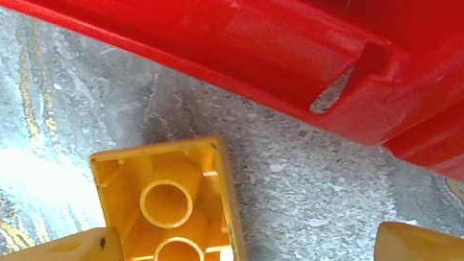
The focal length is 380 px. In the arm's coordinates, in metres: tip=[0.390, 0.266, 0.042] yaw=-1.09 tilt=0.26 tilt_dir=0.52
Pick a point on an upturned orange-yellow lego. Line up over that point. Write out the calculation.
Upturned orange-yellow lego: pixel (176, 240)
Spot straight below the gripper: (248, 201)
Error right in the picture ≈ -0.020 m
Error up in the picture ≈ -0.003 m
Picture right, in the arm's axes = (cos(yaw), sin(yaw)) = (cos(-1.09), sin(-1.09)) = (0.462, -0.887)
Picture up, in the arm's axes = (-sin(yaw), cos(yaw)) = (0.887, 0.462)
Move = error right * picture right + error up * picture up = -0.020 * (0.462, -0.887) + (-0.003) * (0.887, 0.462) = (-0.012, 0.016) m
Goal = tip + move = (0.390, 0.266) + (-0.012, 0.016) = (0.378, 0.282) m
Length of the move = sqrt((-0.012)^2 + 0.016^2) = 0.02000 m
Lined up before moving (within 0.02 m)? 0.02000 >= 0.02, so no
